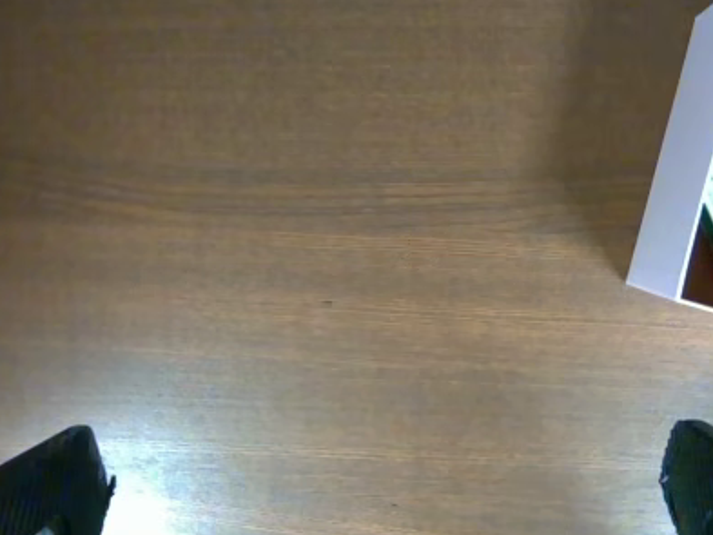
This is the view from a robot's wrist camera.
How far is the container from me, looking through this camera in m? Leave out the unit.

0.345

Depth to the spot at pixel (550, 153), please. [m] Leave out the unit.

0.407

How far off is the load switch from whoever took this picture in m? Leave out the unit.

No load switch visible

